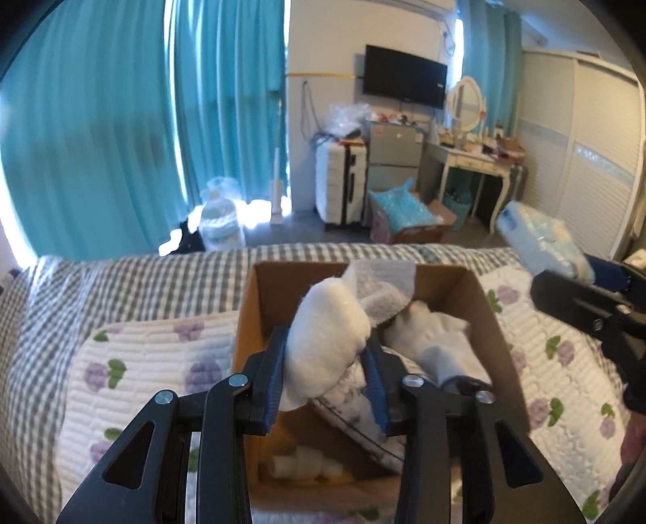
Please tell me whether the grey checked bedspread at [141, 274] or the point at [210, 342] is farther from the camera. Don't guess: give 'NOT_FOUND' if it isn't shown.
=> the grey checked bedspread at [141, 274]
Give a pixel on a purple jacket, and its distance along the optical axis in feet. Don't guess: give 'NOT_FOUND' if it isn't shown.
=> NOT_FOUND
Depth of the point at [376, 219] from the viewer?
=> 4.9 ft
Camera-to-dressing table range? Don't guess: give 'NOT_FOUND' if it isn't shown.
=> 4.7 ft
distance from the white fluffy sock at [323, 343] to the point at [367, 207]? Don't guess: give 'NOT_FOUND' if it isn't shown.
=> 5.4 ft
